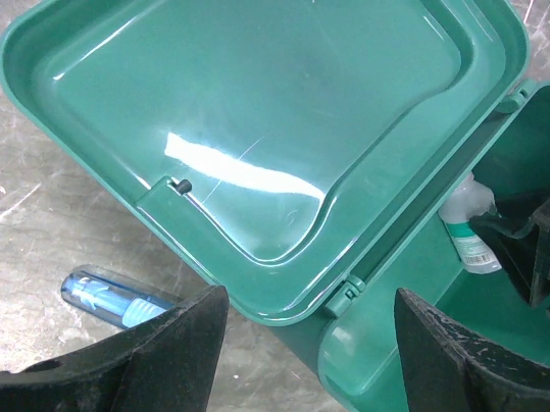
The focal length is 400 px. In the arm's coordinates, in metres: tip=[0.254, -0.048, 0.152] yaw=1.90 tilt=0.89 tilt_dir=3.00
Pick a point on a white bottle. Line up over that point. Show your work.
White bottle: pixel (472, 198)
Spot straight below the gripper: (292, 282)
Error right in the picture ~ 0.182 m
Error up in the picture ~ 0.039 m
Picture right, in the arm's axes = (cos(yaw), sin(yaw)) = (cos(1.90), sin(1.90)) = (-0.323, 0.946)
Picture up, in the arm's axes = (-sin(yaw), cos(yaw)) = (-0.946, -0.323)
Move = error right * picture right + error up * picture up = 0.182 * (-0.323, 0.946) + 0.039 * (-0.946, -0.323) = (-0.096, 0.160) m
Goal = tip + move = (0.254, -0.048) + (-0.096, 0.160) = (0.158, 0.112) m
Distance to move = sqrt((-0.096)**2 + 0.160**2) = 0.187 m
Lined up before moving (within 0.02 m)? 0.187 >= 0.02, so no
